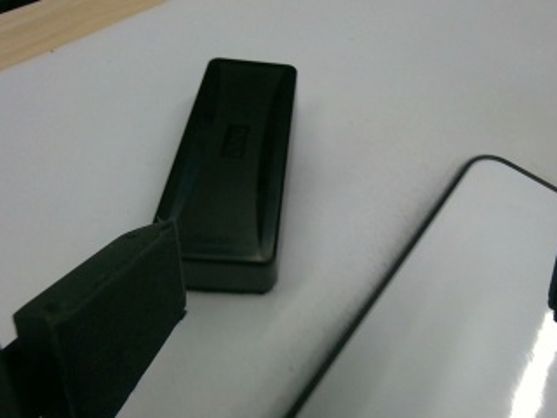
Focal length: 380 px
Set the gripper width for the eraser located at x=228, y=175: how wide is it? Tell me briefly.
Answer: The real-world width of the eraser located at x=228, y=175 is close to 4.8 centimeters.
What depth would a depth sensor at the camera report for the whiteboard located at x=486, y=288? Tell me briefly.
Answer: The range from the camera to the whiteboard located at x=486, y=288 is 17.3 centimeters.
